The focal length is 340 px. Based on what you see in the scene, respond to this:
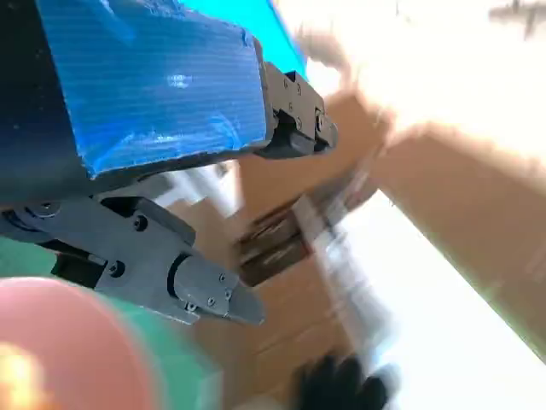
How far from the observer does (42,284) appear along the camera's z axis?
9.63 inches

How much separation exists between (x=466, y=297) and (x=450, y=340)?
0.947 feet

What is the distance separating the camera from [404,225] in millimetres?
2604

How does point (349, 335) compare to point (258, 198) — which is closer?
point (349, 335)

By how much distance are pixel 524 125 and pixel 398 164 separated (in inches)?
40.77

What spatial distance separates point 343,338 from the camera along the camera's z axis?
6.747ft

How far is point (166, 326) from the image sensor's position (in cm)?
55.3

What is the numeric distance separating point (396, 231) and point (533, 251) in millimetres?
888

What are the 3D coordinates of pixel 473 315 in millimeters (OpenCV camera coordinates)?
(1116, 599, 1831)

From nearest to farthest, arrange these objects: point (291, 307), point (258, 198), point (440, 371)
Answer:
point (440, 371) < point (291, 307) < point (258, 198)

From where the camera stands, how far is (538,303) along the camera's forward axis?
1.684m

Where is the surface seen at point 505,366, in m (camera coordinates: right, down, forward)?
(1.111, 0.759, 1.576)

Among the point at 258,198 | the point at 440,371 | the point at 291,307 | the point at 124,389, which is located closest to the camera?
the point at 124,389

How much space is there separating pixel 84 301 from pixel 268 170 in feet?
12.789

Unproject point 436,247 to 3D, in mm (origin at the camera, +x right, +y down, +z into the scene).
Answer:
(1133, 276, 2294)

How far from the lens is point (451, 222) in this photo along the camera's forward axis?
2.382m

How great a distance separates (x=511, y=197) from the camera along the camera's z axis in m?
2.283

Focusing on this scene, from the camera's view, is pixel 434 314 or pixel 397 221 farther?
pixel 397 221

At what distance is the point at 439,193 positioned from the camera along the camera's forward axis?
267.2cm

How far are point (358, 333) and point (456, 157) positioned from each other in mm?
1836

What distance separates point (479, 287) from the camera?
191.2cm

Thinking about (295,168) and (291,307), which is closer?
(291,307)

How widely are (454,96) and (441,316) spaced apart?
8.388ft
